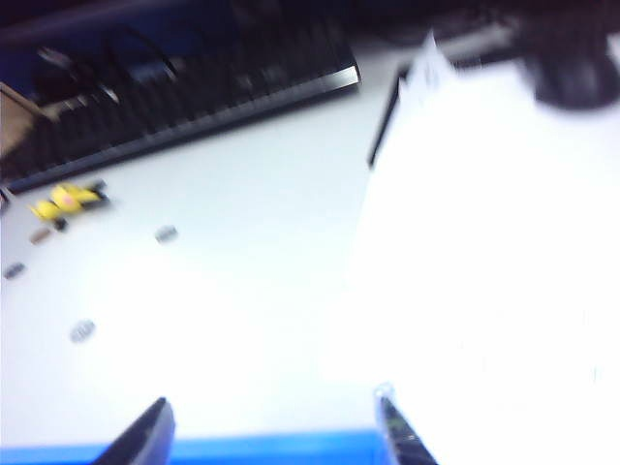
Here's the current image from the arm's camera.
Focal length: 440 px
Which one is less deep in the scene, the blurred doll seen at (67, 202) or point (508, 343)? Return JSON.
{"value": "point (508, 343)"}

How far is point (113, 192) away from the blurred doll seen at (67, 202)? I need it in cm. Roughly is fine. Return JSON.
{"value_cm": 5}

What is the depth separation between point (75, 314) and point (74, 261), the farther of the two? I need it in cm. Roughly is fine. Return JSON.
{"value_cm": 5}

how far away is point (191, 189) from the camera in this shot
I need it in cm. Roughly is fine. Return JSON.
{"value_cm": 44}

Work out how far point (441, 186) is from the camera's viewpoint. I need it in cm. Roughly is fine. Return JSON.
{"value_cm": 34}

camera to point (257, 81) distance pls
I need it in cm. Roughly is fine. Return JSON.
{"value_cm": 50}

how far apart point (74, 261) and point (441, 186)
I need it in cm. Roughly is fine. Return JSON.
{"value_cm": 32}

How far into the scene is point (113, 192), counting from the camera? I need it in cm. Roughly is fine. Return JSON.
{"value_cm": 47}

